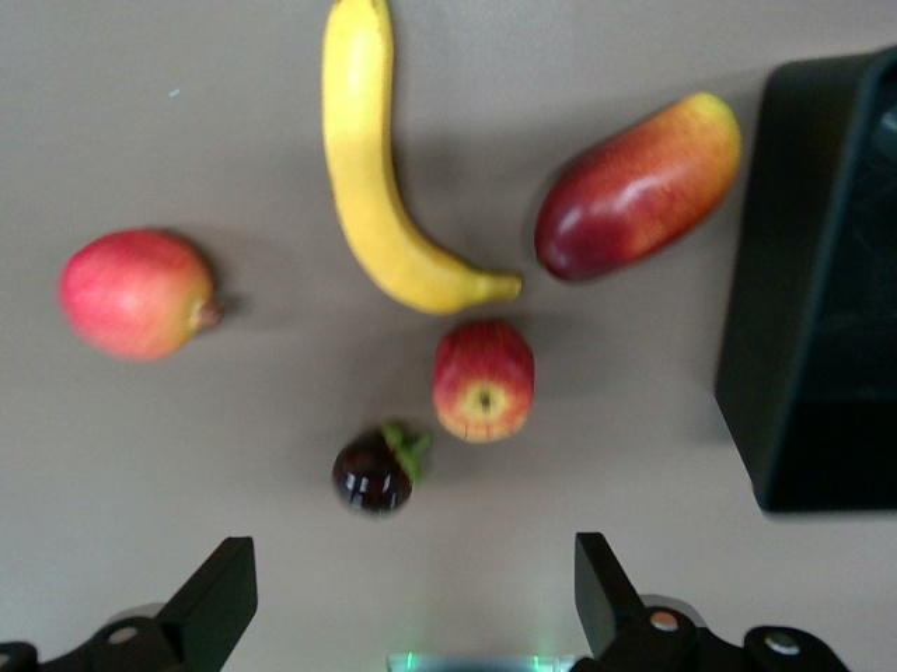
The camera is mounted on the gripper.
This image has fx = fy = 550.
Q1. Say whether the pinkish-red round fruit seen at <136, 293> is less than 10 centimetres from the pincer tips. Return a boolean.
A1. false

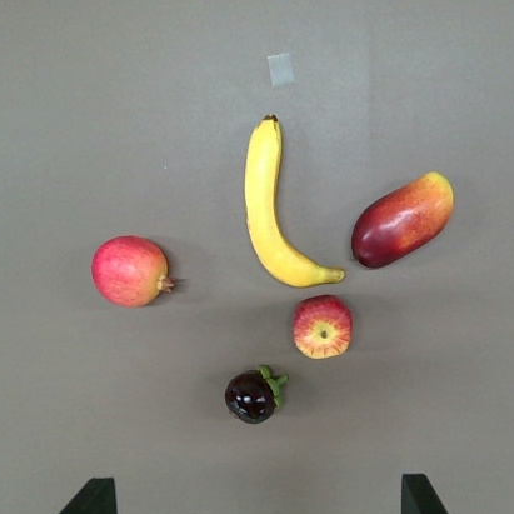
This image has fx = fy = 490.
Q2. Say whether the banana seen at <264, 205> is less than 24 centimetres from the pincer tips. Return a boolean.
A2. false

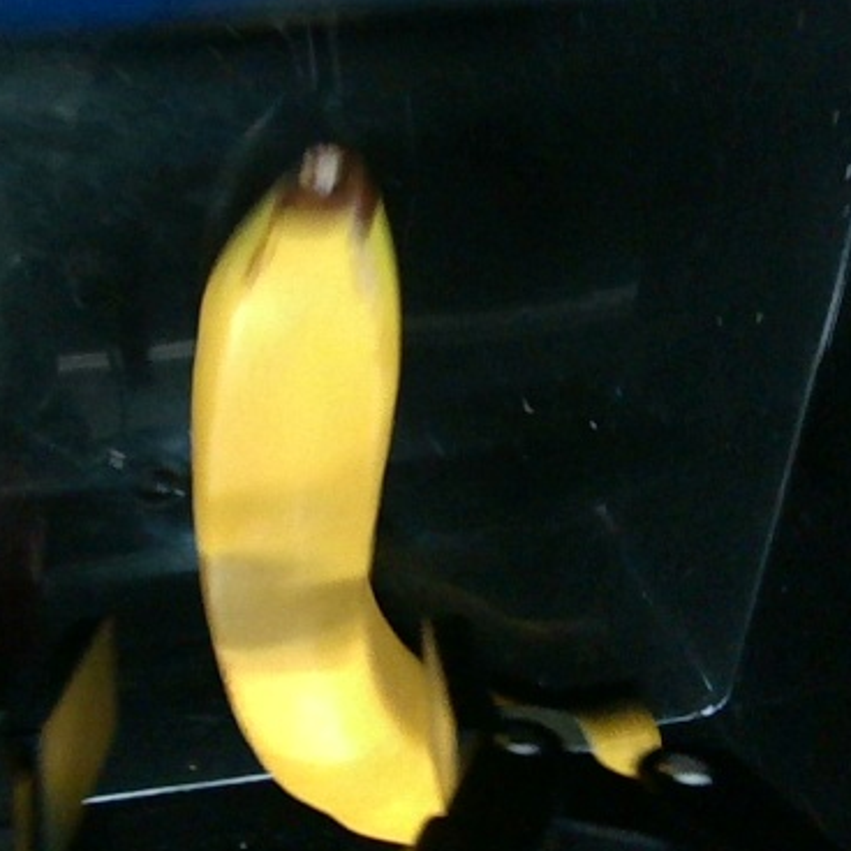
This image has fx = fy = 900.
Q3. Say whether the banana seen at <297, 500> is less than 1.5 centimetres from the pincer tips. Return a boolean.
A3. false

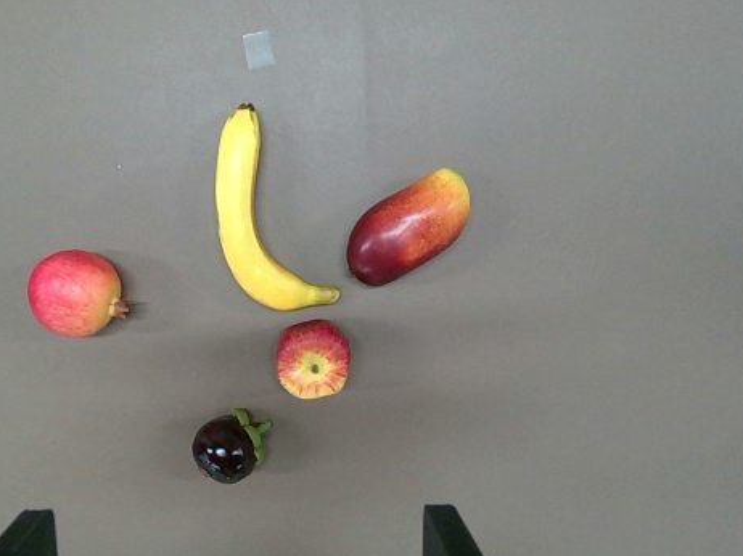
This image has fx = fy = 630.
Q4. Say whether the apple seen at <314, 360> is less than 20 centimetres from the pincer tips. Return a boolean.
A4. false

